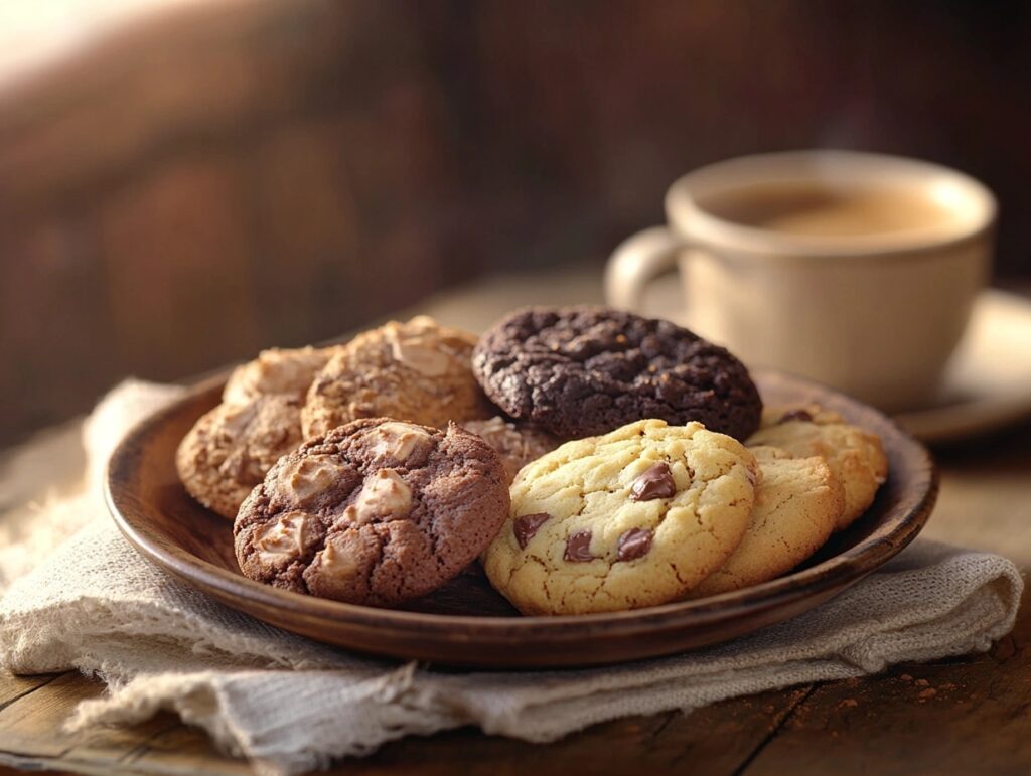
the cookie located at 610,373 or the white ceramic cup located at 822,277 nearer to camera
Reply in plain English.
Weighing the cookie located at 610,373 against the white ceramic cup located at 822,277 for camera distance, the nearer is the cookie.
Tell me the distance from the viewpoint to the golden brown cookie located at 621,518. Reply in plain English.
Along the camera's viewing axis, the golden brown cookie located at 621,518 is 0.472 m out.
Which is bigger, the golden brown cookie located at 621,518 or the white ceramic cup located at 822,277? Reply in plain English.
In reality, between the white ceramic cup located at 822,277 and the golden brown cookie located at 621,518, the bigger object is the white ceramic cup.
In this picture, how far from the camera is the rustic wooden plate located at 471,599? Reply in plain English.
The estimated depth of the rustic wooden plate located at 471,599 from the camera is 0.487 m.
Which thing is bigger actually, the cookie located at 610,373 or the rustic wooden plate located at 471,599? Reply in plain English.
Judging true size, the larger of the cookie located at 610,373 and the rustic wooden plate located at 471,599 is the rustic wooden plate.
